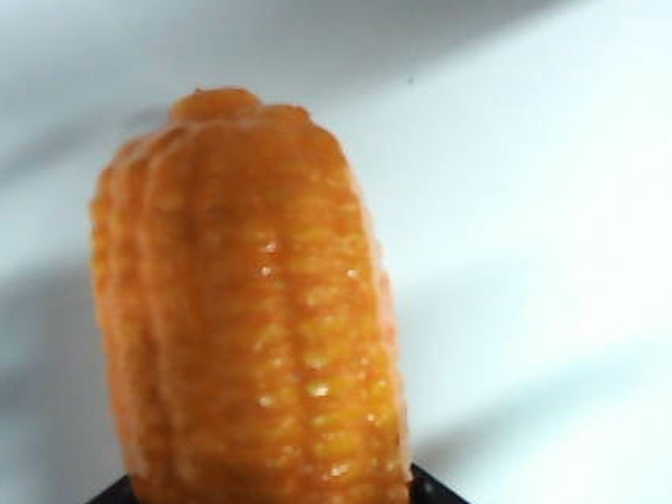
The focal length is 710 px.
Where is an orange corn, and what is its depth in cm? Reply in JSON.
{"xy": [242, 289], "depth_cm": 10.3}
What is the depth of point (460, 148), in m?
0.162
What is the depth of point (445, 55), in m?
0.159
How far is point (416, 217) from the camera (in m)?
0.162
